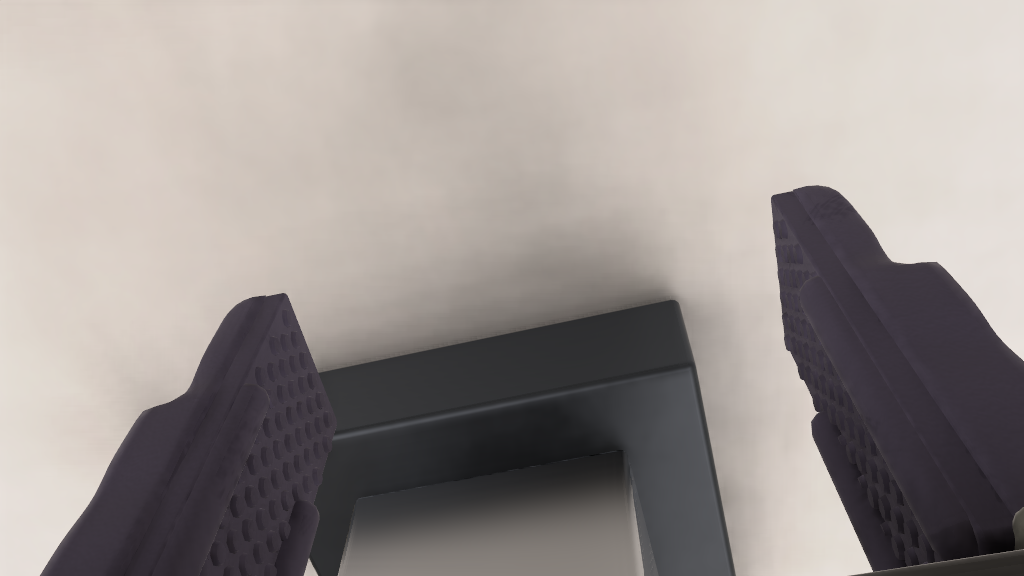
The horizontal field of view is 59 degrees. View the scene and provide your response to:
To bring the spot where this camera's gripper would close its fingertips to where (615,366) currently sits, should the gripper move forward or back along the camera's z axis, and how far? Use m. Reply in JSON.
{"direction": "forward", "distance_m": 0.060}

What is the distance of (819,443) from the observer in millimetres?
126

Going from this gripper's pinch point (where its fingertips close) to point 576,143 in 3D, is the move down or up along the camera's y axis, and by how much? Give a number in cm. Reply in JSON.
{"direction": "up", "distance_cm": 3.8}

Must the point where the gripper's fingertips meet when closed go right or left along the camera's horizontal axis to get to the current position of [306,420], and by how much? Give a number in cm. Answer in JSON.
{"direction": "left", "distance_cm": 3.8}

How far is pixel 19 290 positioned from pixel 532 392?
0.447 feet

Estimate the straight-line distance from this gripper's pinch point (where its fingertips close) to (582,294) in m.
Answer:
0.081

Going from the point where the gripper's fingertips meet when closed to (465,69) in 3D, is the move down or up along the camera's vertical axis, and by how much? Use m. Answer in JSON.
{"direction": "up", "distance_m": 0.054}

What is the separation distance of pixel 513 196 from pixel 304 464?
3.82 inches

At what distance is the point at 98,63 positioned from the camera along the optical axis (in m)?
0.204

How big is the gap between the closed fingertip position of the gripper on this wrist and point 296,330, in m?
0.041

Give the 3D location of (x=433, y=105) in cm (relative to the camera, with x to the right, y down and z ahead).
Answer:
(-1.8, -4.2, 20.8)

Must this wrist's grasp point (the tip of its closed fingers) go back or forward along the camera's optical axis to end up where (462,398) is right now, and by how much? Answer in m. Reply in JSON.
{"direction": "forward", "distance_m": 0.065}

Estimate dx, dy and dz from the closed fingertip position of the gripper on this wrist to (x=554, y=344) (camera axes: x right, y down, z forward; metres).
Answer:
(0.006, 0.009, 0.075)

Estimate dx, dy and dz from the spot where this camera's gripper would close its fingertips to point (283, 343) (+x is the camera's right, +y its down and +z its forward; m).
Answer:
(-0.041, 0.004, -0.009)

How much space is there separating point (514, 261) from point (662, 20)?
0.224 feet

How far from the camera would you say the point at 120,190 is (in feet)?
0.722

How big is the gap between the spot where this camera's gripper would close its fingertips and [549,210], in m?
0.072

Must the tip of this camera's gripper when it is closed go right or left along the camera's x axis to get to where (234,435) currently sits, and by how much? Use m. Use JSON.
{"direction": "left", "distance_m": 0.040}

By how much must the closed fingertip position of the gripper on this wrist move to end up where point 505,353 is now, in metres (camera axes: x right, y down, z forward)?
(-0.006, 0.012, 0.077)

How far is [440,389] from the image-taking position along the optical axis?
0.735 feet
